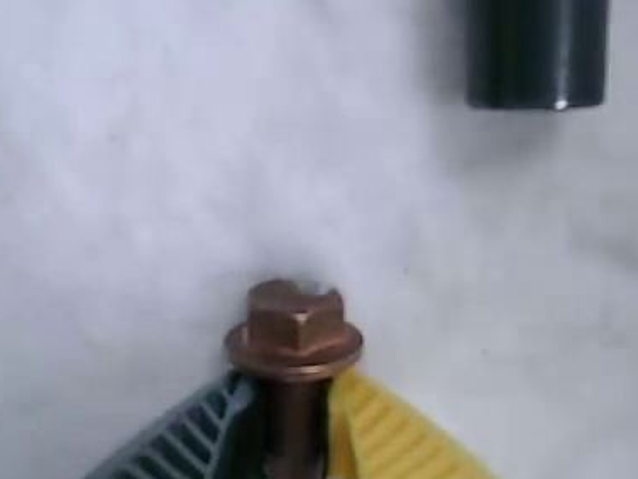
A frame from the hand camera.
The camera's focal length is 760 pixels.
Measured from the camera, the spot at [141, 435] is 4 inches away.
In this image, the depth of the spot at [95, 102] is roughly 4 inches.
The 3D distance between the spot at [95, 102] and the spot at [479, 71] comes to 2 inches.
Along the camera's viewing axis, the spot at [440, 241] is 5 inches out.
